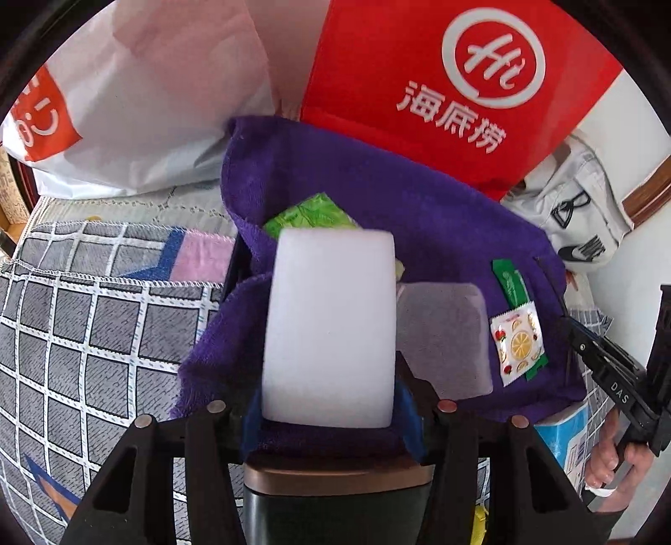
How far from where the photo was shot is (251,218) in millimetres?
129

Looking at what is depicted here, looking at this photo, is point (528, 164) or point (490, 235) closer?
point (528, 164)

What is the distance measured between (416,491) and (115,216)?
243mm

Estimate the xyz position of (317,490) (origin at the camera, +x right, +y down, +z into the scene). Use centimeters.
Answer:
(-0.5, 6.9, 7.1)

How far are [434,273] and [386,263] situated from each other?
0.347 feet

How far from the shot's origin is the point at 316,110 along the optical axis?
162 mm

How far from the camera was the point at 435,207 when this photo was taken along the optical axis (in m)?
0.21

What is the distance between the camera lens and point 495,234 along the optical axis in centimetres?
23.0

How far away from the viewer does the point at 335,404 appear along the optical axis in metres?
0.09

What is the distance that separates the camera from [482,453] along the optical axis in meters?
0.06

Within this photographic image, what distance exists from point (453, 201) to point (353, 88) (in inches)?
5.27

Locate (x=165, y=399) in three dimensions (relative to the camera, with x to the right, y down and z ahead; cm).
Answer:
(-9.1, 6.0, 11.2)

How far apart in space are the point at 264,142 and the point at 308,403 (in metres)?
0.16

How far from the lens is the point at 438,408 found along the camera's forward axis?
0.07 meters

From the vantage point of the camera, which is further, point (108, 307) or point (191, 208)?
point (191, 208)

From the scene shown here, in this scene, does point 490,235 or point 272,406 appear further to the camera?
point 490,235

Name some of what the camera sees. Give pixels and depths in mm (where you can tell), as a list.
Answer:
- fruit-print sachet (518, 343): 186 mm
- white plastic bag (139, 105)
- checked bedspread (84, 327)
- sheer mesh pouch (444, 335)
- red paper bag (440, 84): 124 mm
- green packet (305, 216): 148 mm

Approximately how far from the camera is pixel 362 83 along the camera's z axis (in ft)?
0.44
